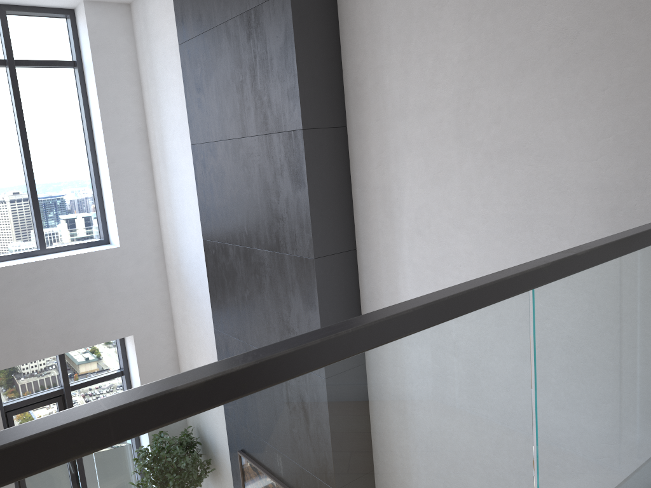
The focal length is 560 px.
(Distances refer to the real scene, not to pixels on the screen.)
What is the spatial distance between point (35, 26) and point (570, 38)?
208 inches

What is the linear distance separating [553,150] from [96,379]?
17.9 feet

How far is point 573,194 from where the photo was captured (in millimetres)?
2271

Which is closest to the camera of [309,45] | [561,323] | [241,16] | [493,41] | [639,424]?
[561,323]

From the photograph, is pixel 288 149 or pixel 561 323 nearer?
pixel 561 323

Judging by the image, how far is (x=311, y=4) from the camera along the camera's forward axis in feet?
10.2

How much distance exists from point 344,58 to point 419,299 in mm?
2416

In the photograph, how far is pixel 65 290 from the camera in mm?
5505

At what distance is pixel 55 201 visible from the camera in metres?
5.81

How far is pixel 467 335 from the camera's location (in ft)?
3.93

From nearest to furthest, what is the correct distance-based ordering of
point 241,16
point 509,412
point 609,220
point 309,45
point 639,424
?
point 509,412
point 639,424
point 609,220
point 309,45
point 241,16

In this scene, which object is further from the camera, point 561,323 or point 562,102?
point 562,102

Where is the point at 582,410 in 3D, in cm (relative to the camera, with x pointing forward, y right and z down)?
(152, 69, 45)

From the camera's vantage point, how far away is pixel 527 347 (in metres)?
1.34

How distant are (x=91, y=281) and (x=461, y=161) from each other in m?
4.27

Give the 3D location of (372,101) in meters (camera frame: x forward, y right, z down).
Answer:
(3.10, 0.26, -0.79)

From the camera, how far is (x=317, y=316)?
10.9 ft

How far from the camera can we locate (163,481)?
0.81m

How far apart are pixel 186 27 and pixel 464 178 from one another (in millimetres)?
2472

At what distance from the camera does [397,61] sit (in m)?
2.91

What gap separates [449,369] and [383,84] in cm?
216

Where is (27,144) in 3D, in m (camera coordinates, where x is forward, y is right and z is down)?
(5.50, -2.91, -0.97)

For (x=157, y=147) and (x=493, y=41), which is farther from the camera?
(x=157, y=147)
